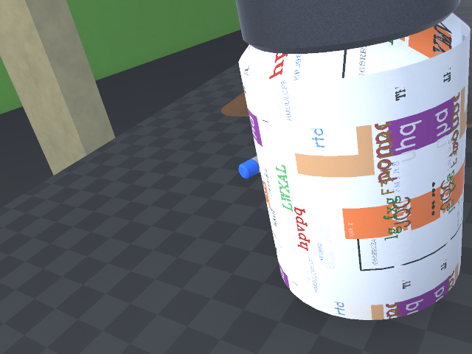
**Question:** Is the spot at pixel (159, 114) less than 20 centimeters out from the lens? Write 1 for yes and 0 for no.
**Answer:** 0

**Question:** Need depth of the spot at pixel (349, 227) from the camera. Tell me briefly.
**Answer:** 12.4 centimeters from the camera.

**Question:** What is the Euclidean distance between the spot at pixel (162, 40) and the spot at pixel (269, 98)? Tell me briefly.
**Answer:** Close to 338.1 centimeters.

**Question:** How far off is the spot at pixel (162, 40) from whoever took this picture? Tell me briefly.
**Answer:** Looks like 331.4 centimeters.

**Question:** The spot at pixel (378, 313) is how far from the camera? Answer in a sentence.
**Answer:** The spot at pixel (378, 313) sits about 13.7 centimeters away.

